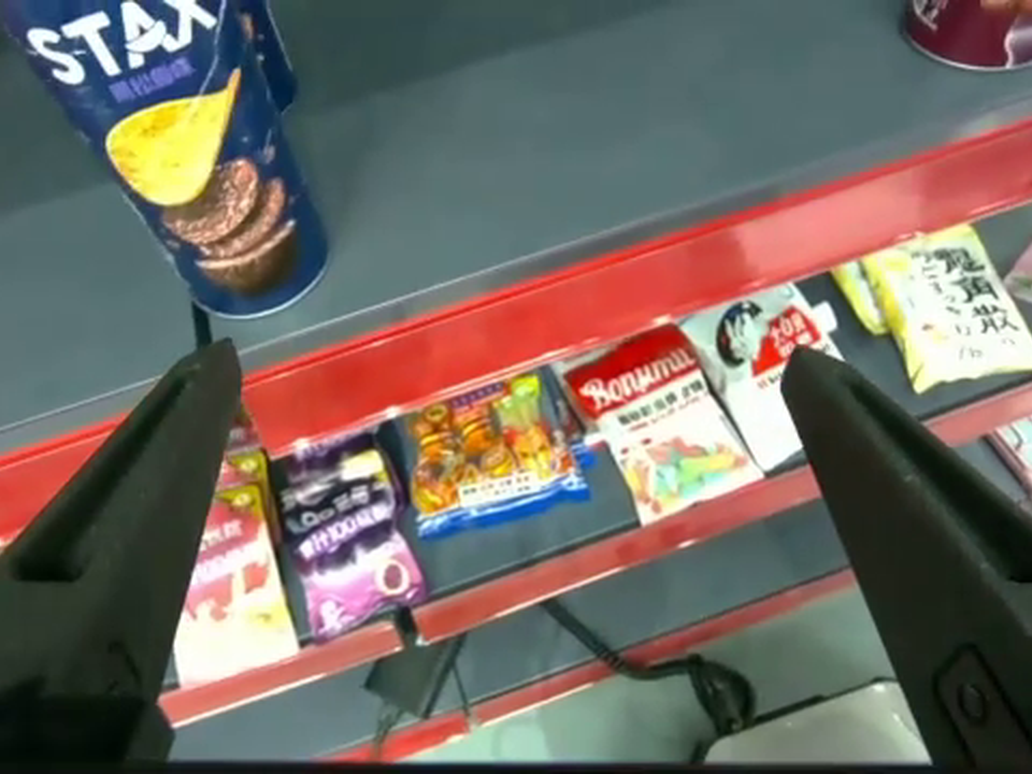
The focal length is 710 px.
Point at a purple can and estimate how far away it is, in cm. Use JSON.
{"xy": [944, 35], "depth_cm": 31.7}
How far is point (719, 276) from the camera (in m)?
0.30
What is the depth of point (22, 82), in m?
0.41
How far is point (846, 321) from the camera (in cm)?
73.2
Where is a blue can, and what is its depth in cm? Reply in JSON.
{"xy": [147, 63], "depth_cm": 20.2}
